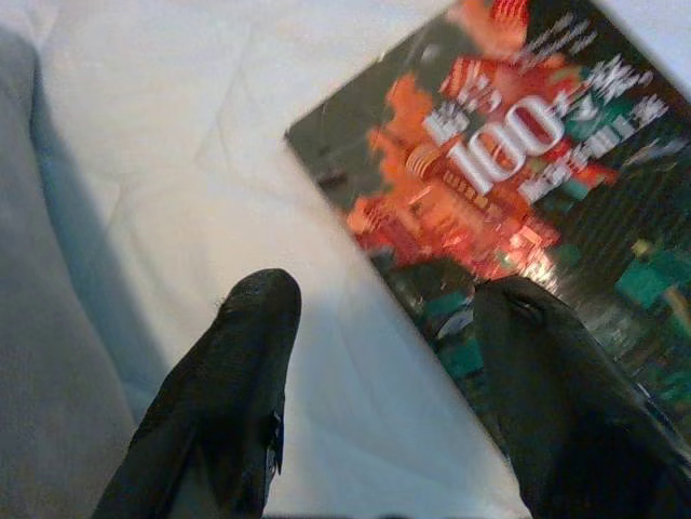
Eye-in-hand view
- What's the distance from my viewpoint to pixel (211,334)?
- Close to 3in.
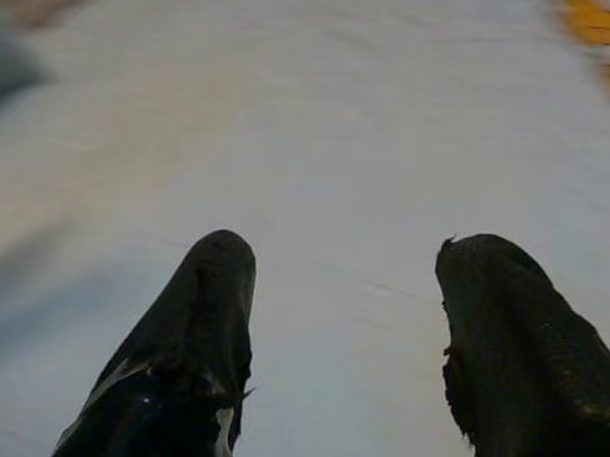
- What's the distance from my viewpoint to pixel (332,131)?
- Close to 19in.
